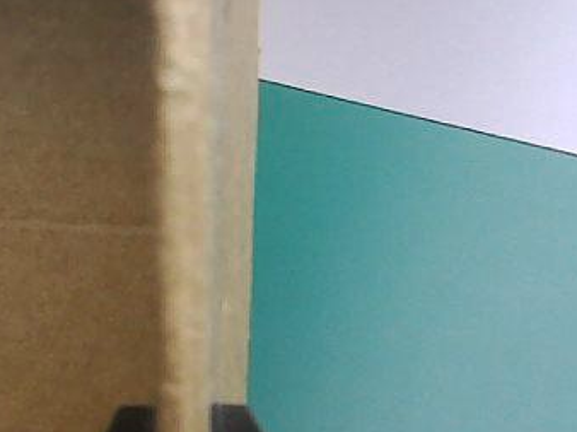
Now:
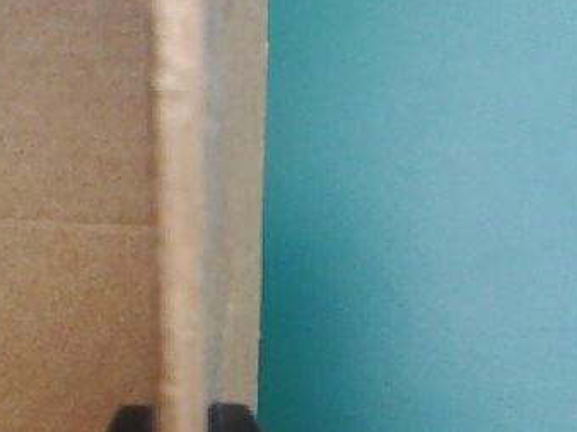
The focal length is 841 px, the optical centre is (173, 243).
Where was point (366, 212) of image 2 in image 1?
[378, 403]
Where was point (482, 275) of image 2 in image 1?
out of view
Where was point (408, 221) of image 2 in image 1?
[405, 411]
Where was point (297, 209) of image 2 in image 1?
[333, 397]
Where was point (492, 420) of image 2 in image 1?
out of view
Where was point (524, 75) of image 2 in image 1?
[478, 332]
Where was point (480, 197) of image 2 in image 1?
[451, 401]
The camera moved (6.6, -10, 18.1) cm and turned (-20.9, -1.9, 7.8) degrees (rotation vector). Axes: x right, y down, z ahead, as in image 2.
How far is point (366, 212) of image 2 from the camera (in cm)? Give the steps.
Same point in image 1: (378, 403)
Lens distortion: small
Without the rotation = (378, 403) rotated by (20.9, 1.9, -7.8) degrees = (408, 62)
Shift in y = 62 − 212 = -150 px
Pixels from centre = 62 − 243 = -181 px
Depth = (focal length × move down − pixels from centre × move ahead) ÷ shift = (841 × (-10) − (-181) × 18.1) ÷ (-150) = (-8410 − (-3276.1)) ÷ (-150) = -5133.9 ÷ (-150) = 34.2 cm
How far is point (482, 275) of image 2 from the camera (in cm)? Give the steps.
Same point in image 1: out of view, so can't triangulate
Depth by eye ≈ 32.4 cm
